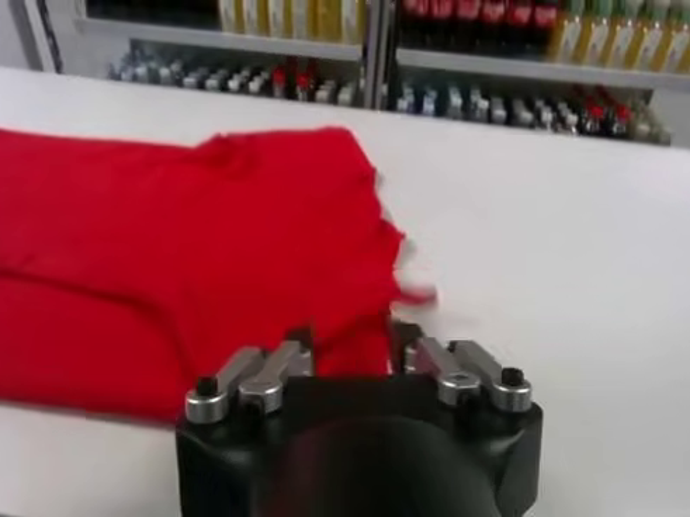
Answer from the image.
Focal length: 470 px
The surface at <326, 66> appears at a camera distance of 1605 mm.
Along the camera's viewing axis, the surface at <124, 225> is 388 mm out.
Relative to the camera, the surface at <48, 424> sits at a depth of 241 mm.
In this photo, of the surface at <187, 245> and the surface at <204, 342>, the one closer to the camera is the surface at <204, 342>.
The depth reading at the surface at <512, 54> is 1323 mm.
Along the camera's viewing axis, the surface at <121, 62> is 1623 mm out.
